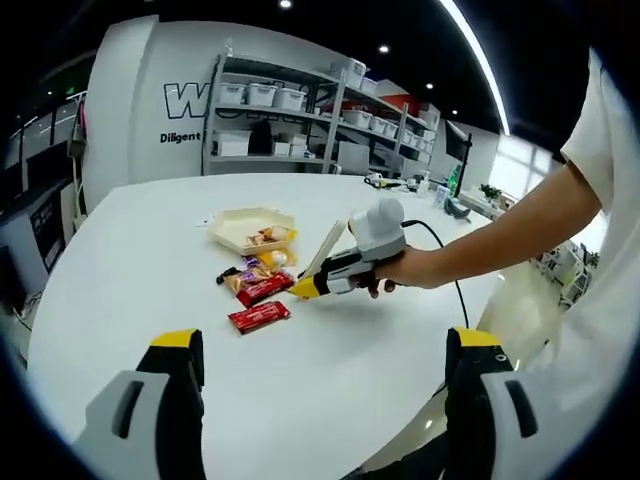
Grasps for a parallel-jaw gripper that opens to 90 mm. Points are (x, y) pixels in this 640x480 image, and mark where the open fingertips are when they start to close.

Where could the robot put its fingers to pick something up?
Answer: [[245, 308], [262, 333]]

